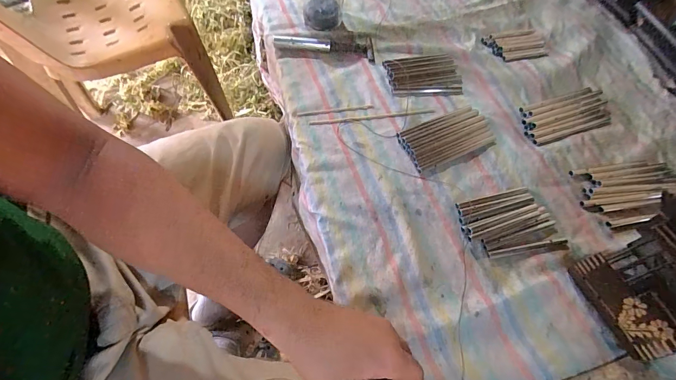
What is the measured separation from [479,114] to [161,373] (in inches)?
20.56

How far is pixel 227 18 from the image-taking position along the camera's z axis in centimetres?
109.0

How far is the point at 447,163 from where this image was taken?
455 millimetres

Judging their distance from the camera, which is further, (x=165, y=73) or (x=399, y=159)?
(x=165, y=73)

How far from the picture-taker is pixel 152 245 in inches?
10.71

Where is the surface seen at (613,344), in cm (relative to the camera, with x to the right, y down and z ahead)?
(28.7, 16.1, 34.7)

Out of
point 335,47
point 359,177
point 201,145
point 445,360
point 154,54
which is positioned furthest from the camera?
point 154,54

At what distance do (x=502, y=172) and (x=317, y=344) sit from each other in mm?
334

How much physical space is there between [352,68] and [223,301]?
411 millimetres

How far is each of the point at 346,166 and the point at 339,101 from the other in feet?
0.393

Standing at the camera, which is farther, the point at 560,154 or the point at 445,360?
the point at 560,154

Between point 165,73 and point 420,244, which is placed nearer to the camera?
point 420,244

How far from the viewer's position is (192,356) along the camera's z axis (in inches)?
15.42

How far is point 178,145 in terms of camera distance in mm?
491

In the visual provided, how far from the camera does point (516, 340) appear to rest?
350 millimetres

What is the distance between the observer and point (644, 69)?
56.0cm

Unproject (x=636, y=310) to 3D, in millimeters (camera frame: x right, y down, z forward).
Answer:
(280, 113, 313)

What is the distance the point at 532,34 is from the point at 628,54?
16.6cm

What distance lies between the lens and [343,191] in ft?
1.415

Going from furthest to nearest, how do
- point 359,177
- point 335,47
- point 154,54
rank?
point 154,54 > point 335,47 > point 359,177

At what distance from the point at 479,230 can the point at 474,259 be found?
36 millimetres

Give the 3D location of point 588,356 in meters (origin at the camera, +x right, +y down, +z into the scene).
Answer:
(0.258, 0.171, 0.343)

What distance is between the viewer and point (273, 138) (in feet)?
1.831
